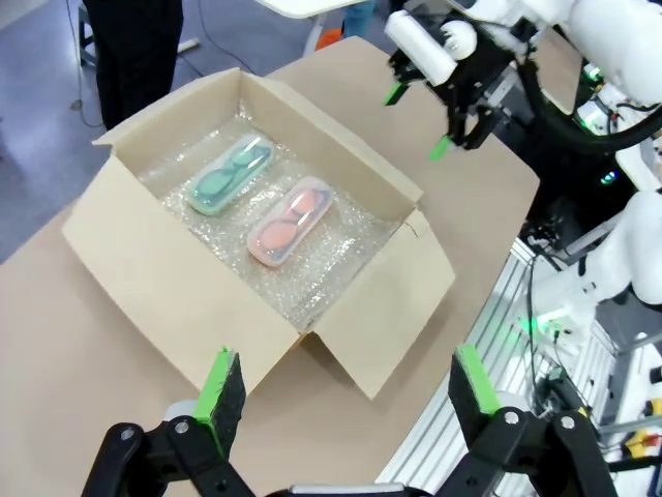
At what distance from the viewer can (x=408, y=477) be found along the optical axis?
581 millimetres

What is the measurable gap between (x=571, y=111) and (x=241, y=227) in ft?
5.290

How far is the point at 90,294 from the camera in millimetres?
435

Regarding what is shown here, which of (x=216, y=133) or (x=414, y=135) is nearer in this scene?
(x=216, y=133)

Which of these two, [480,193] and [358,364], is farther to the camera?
[480,193]

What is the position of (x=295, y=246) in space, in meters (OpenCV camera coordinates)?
(-0.051, -0.011, 0.540)

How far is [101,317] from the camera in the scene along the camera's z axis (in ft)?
1.406

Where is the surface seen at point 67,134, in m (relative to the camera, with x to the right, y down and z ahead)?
(-1.297, -0.593, 1.461)

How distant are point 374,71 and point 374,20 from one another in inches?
89.40

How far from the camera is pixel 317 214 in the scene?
576 mm

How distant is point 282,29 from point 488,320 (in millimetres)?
2272

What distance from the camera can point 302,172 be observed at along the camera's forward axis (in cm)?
61.0

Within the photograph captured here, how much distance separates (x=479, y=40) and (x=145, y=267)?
43.7 centimetres

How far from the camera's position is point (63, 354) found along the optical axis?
39.1 centimetres

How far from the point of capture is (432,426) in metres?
0.642

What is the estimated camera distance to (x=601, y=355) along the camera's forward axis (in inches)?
33.16

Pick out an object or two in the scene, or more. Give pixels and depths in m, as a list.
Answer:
- green case [230, 173]: 0.534 m
- pink case [290, 220]: 0.554 m
- box [155, 279]: 0.408 m

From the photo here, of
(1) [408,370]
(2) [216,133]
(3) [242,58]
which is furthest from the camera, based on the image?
(3) [242,58]
